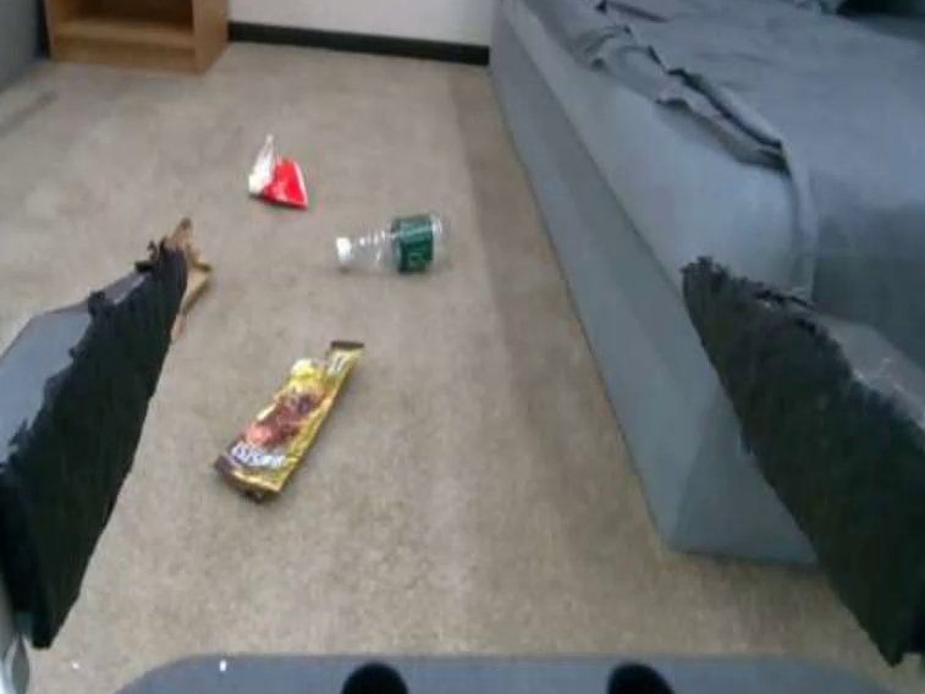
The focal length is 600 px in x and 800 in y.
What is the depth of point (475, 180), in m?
1.216
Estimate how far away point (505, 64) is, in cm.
150.1
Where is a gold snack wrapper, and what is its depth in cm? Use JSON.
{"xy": [265, 455], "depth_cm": 62.3}
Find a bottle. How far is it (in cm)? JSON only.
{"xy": [407, 247], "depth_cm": 90.8}
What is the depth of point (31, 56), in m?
1.476
